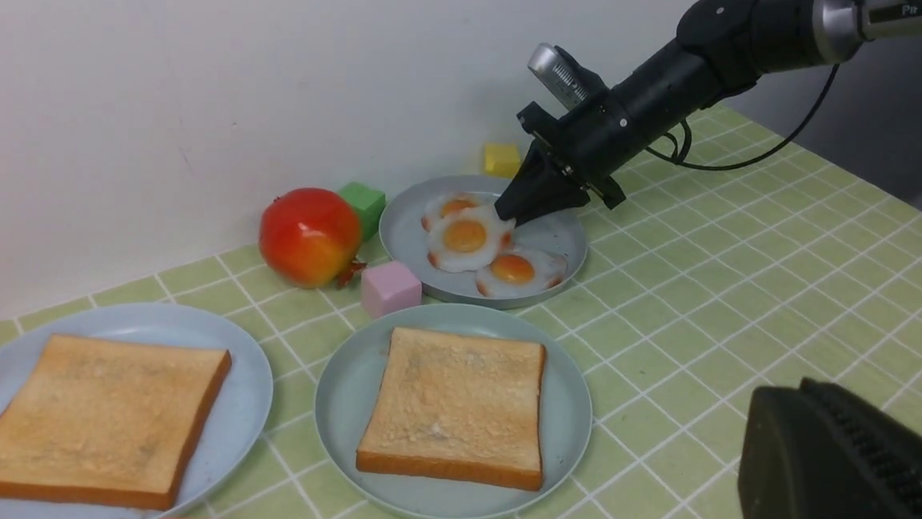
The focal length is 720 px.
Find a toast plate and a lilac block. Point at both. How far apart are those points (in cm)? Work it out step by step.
Toast plate: at (442, 503), depth ~ 45.4 cm
Lilac block: at (393, 291), depth ~ 55.0 cm
Offset in the image plane ~ 13.7 cm
Depth offset = 55.0 - 45.4 = 9.6 cm
Distance = sqrt(offset in the image plane**2 + depth offset**2) = sqrt(13.7**2 + 9.6**2) = 16.7 cm
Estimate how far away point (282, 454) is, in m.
0.470
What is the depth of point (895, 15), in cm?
49.2
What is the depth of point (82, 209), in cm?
52.9
